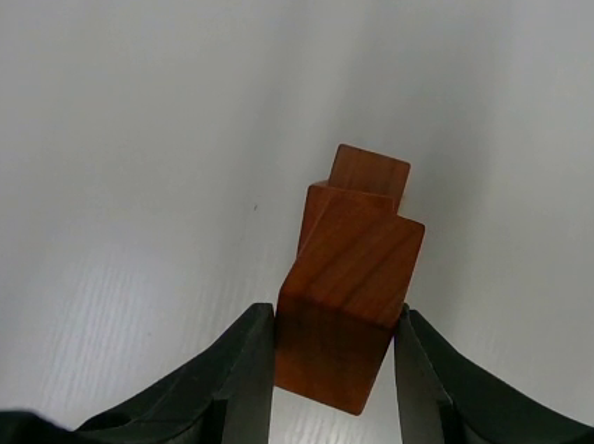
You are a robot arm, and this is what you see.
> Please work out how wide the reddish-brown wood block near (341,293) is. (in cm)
2.9 cm
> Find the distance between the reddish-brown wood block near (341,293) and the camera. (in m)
0.135 m
